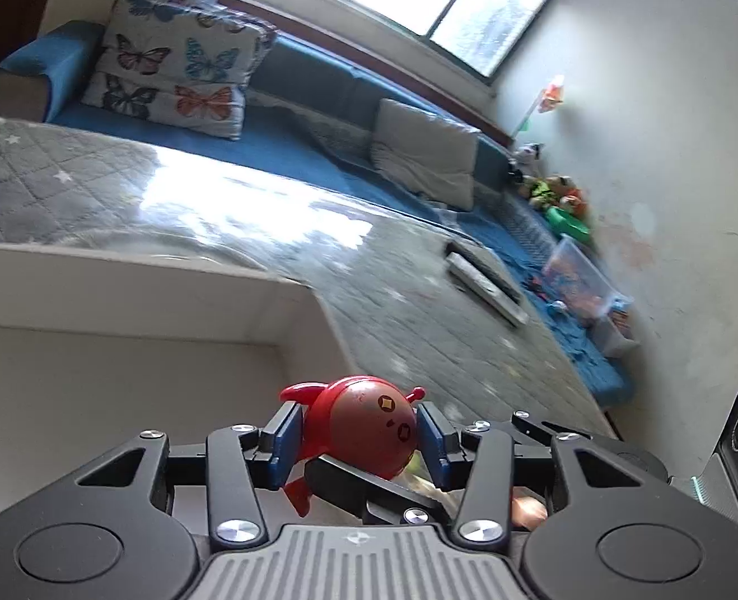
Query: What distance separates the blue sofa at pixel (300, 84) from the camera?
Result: 1.65 m.
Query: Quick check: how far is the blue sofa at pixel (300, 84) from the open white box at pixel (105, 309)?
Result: 1.71 m.
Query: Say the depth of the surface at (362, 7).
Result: 2.12 m.
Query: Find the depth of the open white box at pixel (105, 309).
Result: 0.24 m.
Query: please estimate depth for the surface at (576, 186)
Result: 2.19 m.
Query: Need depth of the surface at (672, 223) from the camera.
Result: 1.70 m.
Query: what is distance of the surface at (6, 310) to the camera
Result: 0.19 m.
